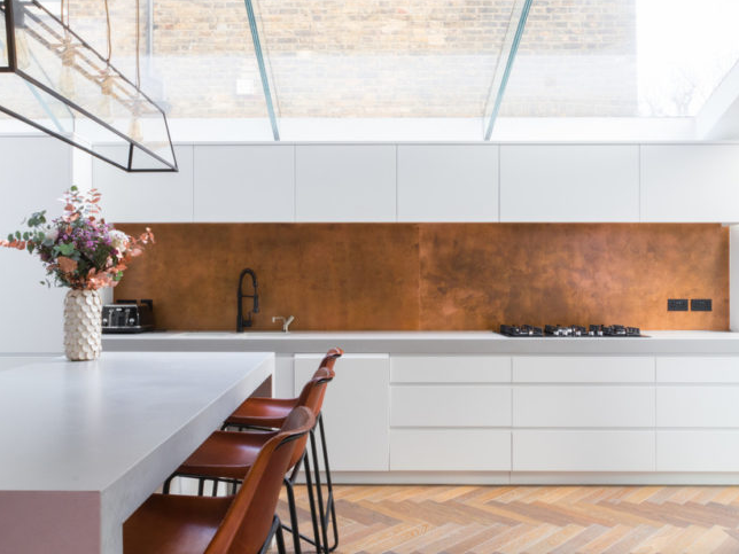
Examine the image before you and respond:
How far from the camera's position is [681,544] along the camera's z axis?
2882 mm

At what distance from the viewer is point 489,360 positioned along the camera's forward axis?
373 cm

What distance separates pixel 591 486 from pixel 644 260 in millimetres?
1635

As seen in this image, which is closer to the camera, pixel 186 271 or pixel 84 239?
pixel 84 239

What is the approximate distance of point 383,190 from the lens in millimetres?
3986

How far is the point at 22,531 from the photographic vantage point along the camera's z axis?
0.87 metres

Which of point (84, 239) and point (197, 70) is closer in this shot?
point (84, 239)

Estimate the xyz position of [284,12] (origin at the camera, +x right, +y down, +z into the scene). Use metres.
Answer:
(-0.50, -1.54, 3.51)

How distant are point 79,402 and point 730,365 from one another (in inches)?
143

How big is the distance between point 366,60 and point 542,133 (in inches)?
53.1

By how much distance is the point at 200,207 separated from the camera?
3.97m

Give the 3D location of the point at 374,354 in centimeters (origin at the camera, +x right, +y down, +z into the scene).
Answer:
(3, 48, 377)

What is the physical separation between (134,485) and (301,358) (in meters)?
2.71

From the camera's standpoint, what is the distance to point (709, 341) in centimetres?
371

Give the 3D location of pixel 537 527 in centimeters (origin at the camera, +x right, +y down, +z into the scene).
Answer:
(84, 125, 308)

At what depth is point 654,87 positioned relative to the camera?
398cm

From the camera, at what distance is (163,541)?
1344 mm

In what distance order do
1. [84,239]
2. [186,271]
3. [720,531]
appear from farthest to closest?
[186,271] → [720,531] → [84,239]

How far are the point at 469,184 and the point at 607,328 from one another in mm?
1321

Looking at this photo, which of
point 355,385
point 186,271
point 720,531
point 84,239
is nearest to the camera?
point 84,239

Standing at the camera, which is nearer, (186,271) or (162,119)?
(162,119)

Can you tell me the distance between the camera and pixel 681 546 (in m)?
2.85

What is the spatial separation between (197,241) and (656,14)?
3.25 m
